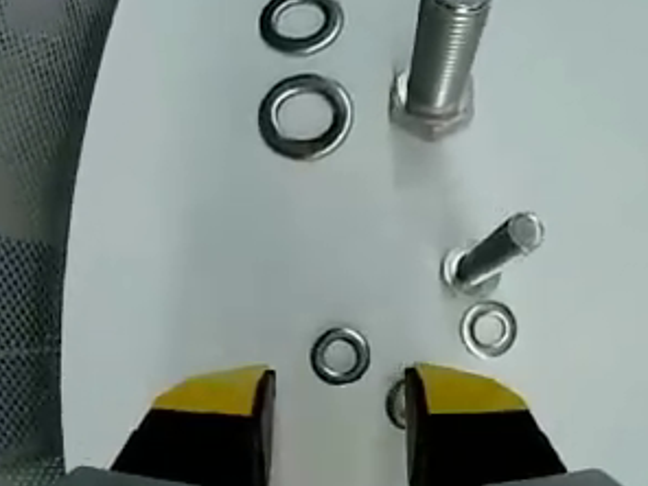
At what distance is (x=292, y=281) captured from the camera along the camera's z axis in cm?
15.7

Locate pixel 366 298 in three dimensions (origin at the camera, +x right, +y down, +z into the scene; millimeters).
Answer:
(14, 19, 154)

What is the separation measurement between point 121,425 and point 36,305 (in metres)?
0.079

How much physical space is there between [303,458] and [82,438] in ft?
0.276

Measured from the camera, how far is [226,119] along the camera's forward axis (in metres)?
0.172

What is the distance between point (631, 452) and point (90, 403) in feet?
0.661

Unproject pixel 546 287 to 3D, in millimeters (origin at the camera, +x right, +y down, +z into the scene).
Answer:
(78, 18, 149)

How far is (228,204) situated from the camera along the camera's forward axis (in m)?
0.164

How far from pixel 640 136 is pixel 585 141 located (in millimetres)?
30

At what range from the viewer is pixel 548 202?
0.510ft

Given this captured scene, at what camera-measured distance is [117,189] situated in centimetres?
16.9

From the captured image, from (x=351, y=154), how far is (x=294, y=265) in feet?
0.148

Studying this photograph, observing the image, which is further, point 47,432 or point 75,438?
point 47,432

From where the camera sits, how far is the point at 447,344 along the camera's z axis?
14.8 cm

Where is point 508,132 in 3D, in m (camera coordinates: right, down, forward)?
(0.071, -0.040, 0.162)

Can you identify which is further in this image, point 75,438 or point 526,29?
point 526,29

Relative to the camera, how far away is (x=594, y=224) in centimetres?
15.2

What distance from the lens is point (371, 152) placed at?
0.540ft

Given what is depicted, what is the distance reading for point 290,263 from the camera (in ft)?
0.519

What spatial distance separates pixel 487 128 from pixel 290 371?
0.370 ft

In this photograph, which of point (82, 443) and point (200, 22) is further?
point (200, 22)
